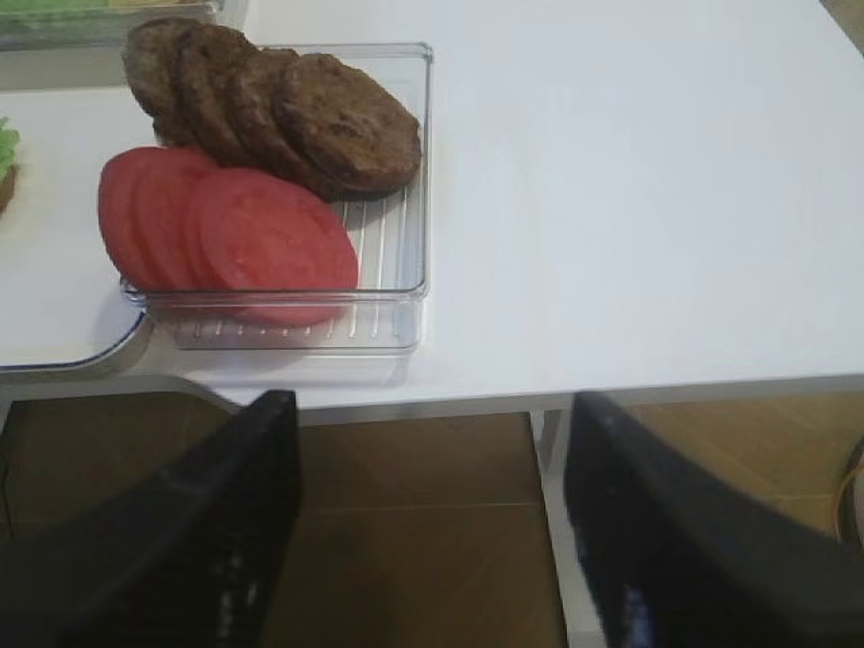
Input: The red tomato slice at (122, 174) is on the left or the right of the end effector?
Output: Going by the photo, left.
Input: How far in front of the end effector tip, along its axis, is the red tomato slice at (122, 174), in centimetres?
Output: Still 18.7 cm.
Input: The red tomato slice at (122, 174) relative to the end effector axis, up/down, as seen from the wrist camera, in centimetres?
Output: About 1.4 cm up.
